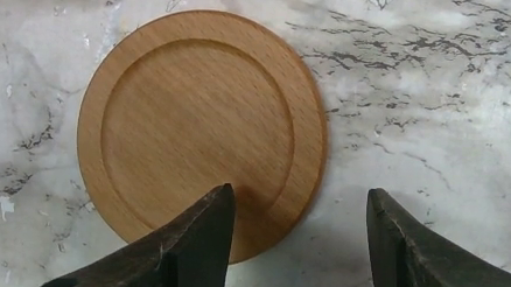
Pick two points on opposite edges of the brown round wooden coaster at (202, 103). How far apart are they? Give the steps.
Actual size ≈ 9.0 cm
Opposite edges: (82, 107), (326, 157)
Size in pixels = √((326 − 82)² + (157 − 107)²) = 249 px
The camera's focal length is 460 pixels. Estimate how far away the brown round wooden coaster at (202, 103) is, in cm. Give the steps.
Distance = focal length × actual size / size in pixels = 460 × 9.0 / 249 = 16.6 cm
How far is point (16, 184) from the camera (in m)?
0.174
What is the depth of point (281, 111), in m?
0.158
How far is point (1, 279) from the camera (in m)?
0.175
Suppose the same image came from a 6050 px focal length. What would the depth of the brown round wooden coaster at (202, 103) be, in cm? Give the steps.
Distance = focal length × actual size / size in pixels = 6050 × 9.0 / 249 = 218.7 cm
